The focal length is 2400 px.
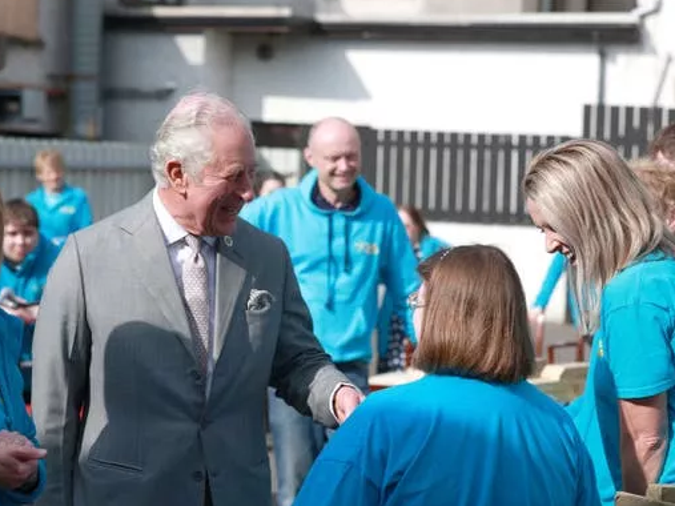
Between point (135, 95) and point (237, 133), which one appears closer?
point (237, 133)

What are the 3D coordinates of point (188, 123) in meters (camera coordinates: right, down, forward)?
(-0.43, -0.38, 6.97)

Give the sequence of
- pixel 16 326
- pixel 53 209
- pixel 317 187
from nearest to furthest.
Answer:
1. pixel 16 326
2. pixel 317 187
3. pixel 53 209

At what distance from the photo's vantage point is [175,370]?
6992 millimetres

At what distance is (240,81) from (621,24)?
6591mm

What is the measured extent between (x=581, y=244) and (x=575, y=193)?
151mm

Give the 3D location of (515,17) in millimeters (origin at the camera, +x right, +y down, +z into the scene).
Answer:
(2444, -3219, 32857)

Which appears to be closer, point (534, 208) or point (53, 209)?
point (534, 208)

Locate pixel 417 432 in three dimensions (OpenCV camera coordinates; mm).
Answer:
(172, 386, 5163)

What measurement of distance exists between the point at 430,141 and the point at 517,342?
89.9 feet

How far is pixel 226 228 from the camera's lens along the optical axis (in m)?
7.06

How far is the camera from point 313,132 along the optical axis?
1267 cm

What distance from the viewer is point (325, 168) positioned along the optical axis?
12.3 meters

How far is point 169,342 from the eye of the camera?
6987mm

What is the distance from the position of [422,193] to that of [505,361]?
2766 centimetres

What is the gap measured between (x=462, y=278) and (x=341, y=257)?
23.5 feet

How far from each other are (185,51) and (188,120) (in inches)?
1132

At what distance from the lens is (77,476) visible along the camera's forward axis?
710 cm

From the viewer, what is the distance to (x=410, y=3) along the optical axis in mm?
35895

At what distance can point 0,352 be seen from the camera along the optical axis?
20.7ft

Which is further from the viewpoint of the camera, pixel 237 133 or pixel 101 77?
pixel 101 77

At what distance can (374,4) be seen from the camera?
3617 centimetres

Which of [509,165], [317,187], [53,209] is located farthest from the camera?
[509,165]
